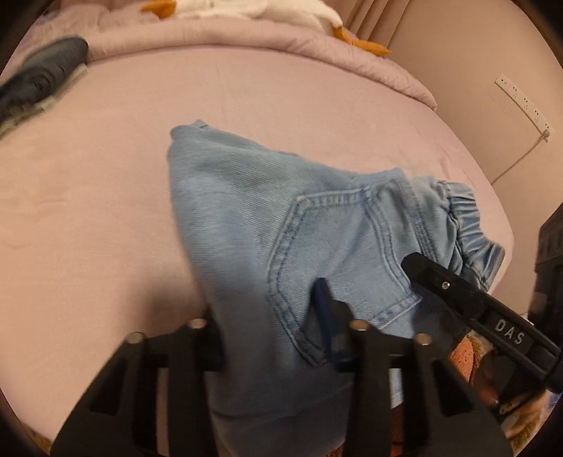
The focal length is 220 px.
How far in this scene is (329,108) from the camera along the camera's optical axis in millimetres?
304

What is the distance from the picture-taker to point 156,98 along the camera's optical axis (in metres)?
0.214

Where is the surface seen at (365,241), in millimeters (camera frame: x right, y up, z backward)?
(57, -7, -140)

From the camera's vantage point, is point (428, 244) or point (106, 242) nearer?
point (106, 242)

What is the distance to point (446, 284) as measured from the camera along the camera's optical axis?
107 millimetres

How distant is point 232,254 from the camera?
110 millimetres

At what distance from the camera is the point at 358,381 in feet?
0.163

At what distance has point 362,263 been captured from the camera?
0.134 meters

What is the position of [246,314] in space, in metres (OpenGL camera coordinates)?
(-0.017, -0.041, -0.100)

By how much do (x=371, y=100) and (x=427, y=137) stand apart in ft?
0.544

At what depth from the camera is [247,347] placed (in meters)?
0.093

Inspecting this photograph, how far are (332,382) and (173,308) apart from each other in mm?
100

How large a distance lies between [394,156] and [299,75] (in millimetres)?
258

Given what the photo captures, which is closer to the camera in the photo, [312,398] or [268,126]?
[312,398]

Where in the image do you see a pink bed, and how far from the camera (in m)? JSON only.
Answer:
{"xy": [106, 176], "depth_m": 0.140}

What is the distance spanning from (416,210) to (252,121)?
0.197 metres

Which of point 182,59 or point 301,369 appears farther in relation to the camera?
point 182,59

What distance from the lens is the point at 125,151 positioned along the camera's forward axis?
159 millimetres
